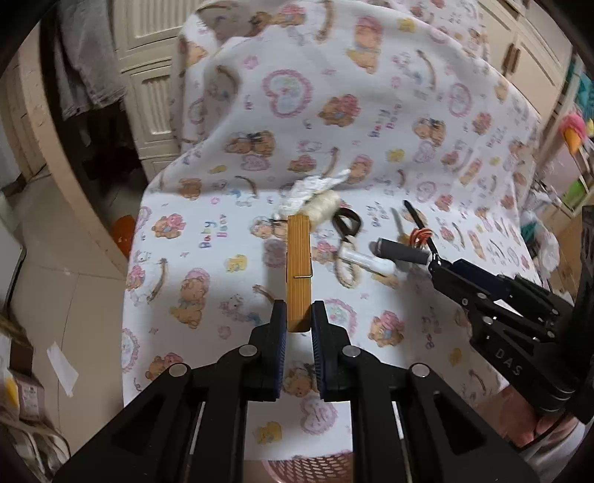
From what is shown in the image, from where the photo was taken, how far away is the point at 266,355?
79 mm

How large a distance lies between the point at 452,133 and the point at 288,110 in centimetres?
16.9

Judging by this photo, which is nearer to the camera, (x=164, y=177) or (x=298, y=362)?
(x=298, y=362)

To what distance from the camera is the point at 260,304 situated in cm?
16.4

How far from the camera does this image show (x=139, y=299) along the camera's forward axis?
0.148 m

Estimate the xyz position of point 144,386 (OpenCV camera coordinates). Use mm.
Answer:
(-106, 97, 111)

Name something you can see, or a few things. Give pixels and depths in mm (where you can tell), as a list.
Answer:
- pink basket (307, 464)
- wooden clothespin (299, 268): 129 mm

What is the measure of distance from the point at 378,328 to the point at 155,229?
0.216m

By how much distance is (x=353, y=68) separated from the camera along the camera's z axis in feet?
0.395

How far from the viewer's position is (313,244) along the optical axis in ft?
0.663

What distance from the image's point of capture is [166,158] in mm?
480

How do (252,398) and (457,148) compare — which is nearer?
(252,398)

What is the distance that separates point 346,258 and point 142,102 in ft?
1.719

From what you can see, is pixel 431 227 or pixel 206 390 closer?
pixel 206 390

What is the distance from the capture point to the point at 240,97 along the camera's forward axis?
0.398 feet

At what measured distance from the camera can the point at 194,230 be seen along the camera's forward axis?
194mm

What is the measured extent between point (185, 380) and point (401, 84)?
0.224 metres

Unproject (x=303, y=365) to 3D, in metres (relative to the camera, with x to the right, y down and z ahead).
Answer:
(0.006, 0.081, 0.142)
